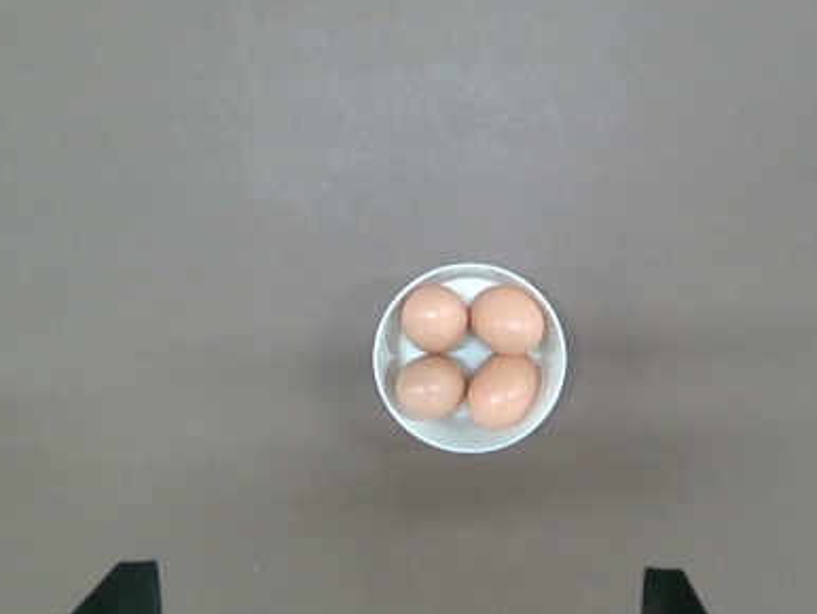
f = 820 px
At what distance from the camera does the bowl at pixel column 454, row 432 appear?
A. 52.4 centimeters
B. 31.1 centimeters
A.
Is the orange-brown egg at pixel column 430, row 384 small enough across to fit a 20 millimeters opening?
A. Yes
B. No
B.
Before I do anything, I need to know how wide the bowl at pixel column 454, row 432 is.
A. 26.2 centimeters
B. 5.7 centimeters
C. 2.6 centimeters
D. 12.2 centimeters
D.
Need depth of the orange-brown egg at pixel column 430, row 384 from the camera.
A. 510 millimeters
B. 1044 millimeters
A.
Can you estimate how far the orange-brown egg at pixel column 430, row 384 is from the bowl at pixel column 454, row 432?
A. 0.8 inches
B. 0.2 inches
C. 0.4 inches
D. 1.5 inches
D.
